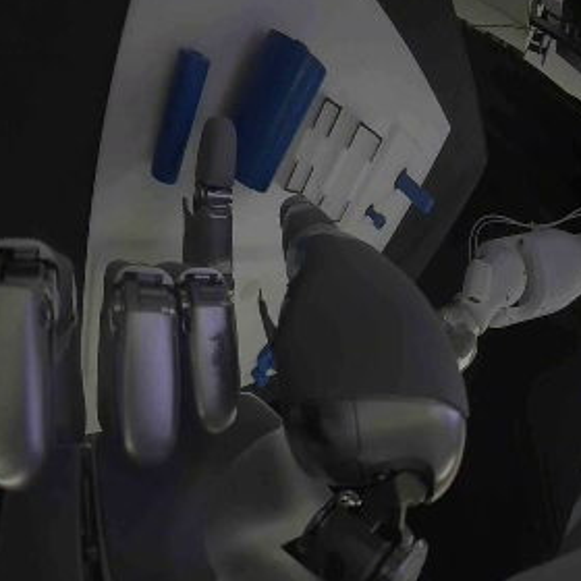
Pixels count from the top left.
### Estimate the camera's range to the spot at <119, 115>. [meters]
0.096 m

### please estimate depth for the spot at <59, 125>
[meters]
0.082 m

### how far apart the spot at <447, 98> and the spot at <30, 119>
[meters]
0.393 m

